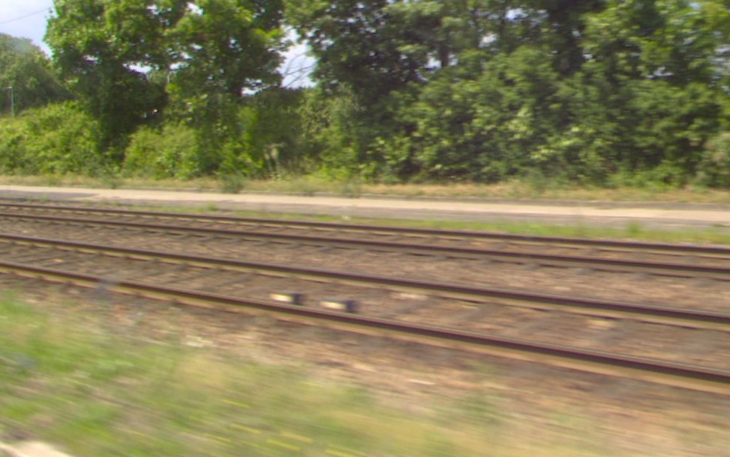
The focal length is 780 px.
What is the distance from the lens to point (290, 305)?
721 centimetres

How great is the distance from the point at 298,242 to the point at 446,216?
4.19 meters

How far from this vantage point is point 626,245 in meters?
10.1

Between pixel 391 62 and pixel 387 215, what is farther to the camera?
pixel 391 62

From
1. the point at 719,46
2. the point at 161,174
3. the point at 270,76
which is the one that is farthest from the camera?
the point at 161,174

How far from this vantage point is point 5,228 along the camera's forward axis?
16657 millimetres

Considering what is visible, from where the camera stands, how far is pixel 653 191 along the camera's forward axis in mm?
17084

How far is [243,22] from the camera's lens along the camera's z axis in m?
27.5

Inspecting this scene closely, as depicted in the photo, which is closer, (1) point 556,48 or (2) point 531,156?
(1) point 556,48

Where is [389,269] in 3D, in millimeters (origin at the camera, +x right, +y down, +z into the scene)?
(322, 476, 9682)

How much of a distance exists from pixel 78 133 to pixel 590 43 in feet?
89.2

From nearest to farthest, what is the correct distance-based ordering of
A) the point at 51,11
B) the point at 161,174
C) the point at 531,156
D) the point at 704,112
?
the point at 704,112 → the point at 531,156 → the point at 161,174 → the point at 51,11

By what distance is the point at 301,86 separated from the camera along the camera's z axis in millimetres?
32151

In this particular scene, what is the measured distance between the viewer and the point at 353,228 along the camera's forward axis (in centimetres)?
1387

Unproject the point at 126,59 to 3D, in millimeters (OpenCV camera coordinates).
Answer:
(-9841, -6913, 34554)

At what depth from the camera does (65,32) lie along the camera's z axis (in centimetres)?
3504

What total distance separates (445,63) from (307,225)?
10373 mm

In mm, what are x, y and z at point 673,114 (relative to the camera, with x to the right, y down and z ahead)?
(7214, -2530, 17298)

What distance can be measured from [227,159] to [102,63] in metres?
9.87

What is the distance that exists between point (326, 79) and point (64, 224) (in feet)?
37.6

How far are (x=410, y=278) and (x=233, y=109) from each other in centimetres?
2190

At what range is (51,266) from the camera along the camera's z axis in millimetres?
11634

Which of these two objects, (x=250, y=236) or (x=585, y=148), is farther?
(x=585, y=148)
